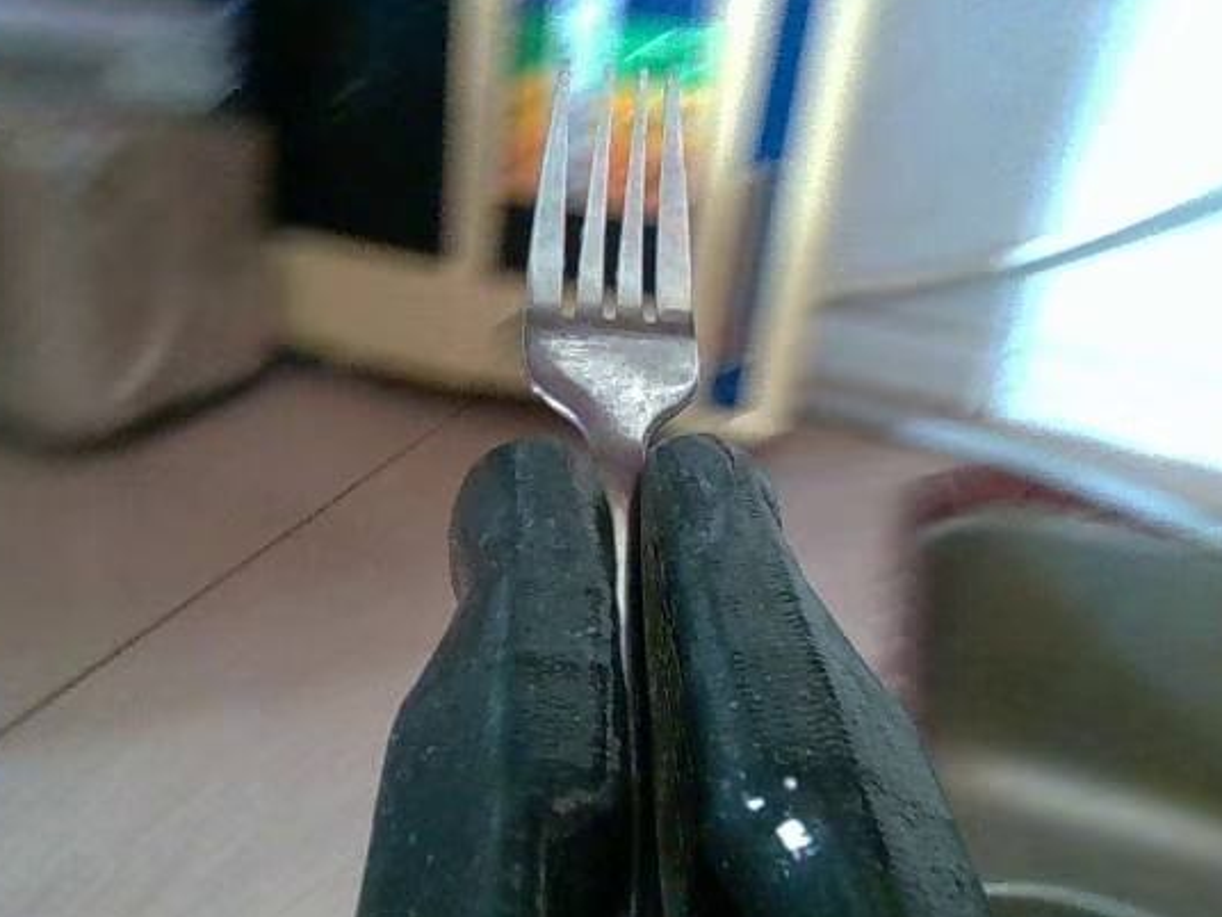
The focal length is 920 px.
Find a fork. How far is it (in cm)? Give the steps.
Location: (609, 352)
Opposite edges: (525, 323), (691, 323)
Size in the image = 691 - 525 = 166 px
True size ~ 2.3 cm
Distance from the camera = focal length * true size / size in the image = 920 * 2.3 / 166 = 12.7 cm
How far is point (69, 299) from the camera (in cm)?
29.2
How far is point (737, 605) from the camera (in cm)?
6.6
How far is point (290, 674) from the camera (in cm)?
23.6
